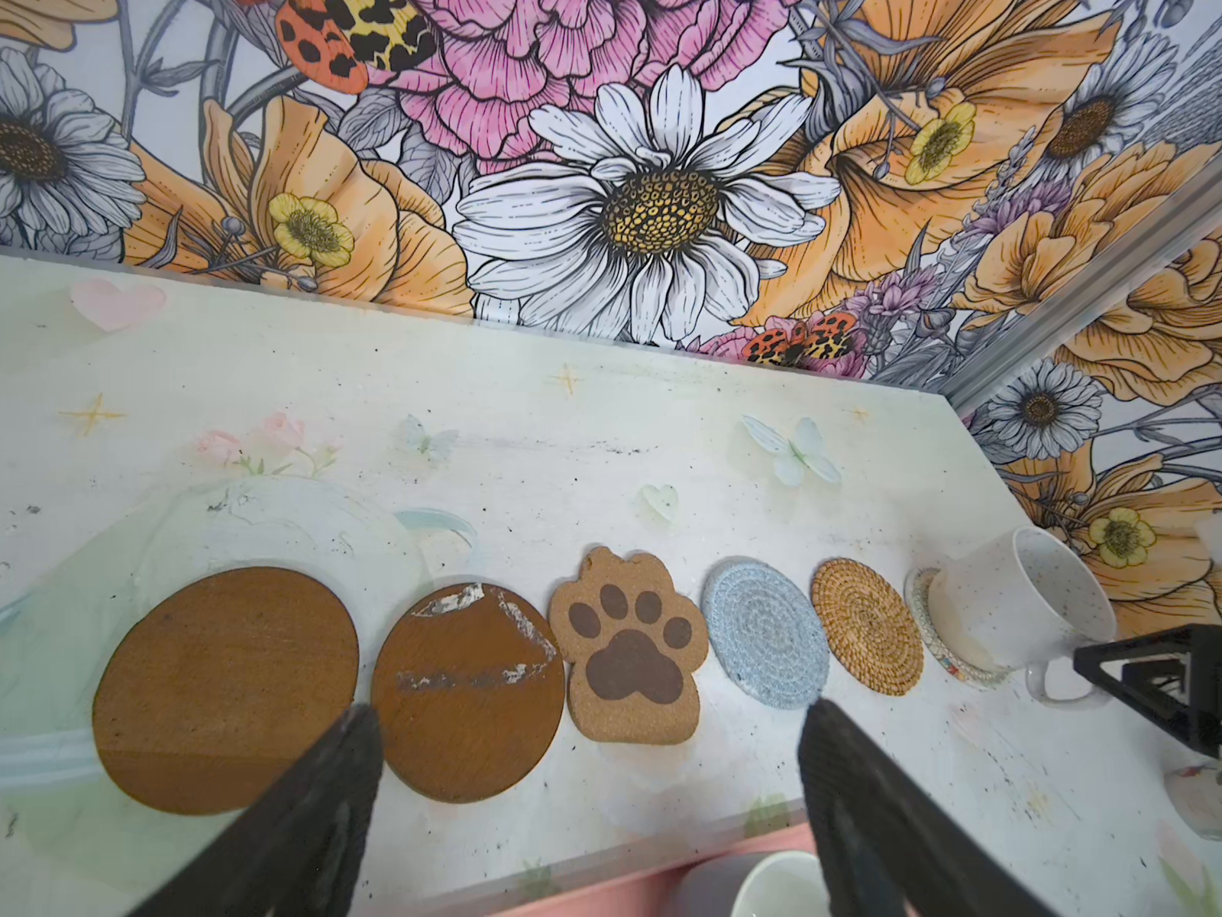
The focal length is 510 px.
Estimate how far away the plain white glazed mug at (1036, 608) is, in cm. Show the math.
Actual size ≈ 11.5 cm
Edges: (1002, 672), (1069, 549)
Size in pixels = √((1069 - 1002)² + (672 - 549)²) = 140 px
Depth = focal length × actual size / size in pixels = 510 × 11.5 / 140 = 41.9 cm
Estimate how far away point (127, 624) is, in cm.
26.3
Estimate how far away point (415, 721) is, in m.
0.274
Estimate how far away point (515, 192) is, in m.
0.416
